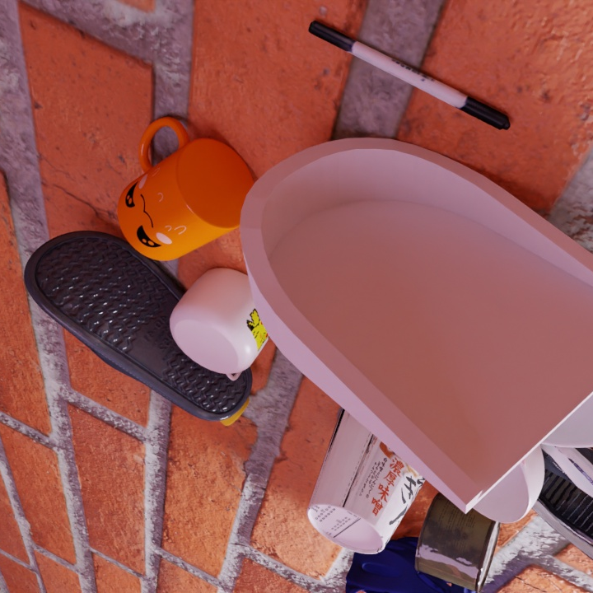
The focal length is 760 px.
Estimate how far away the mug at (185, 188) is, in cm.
64.2
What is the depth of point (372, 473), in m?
0.736
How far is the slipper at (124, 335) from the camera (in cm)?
80.8
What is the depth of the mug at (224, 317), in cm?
75.9
